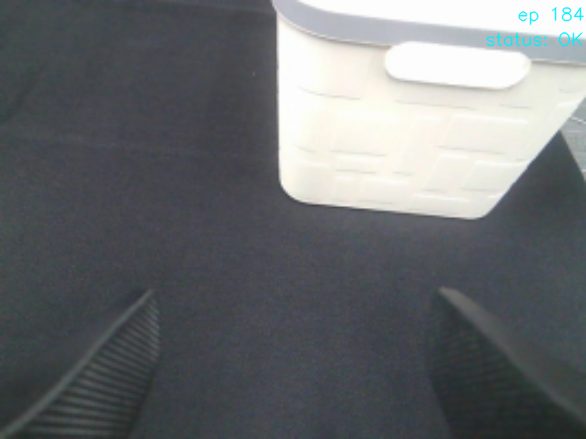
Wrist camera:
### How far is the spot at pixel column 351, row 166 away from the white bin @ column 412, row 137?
about 5.9 centimetres

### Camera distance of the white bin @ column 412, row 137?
about 35.4 centimetres

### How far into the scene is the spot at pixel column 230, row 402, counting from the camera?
about 32.2 centimetres

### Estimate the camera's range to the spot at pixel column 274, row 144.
about 50.2 centimetres

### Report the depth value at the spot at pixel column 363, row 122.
about 34.4 centimetres

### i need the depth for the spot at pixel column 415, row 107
about 32.7 centimetres

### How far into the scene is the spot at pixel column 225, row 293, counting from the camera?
about 37.9 centimetres

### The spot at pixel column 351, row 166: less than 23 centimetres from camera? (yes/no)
no

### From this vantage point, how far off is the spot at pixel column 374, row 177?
about 40.2 centimetres

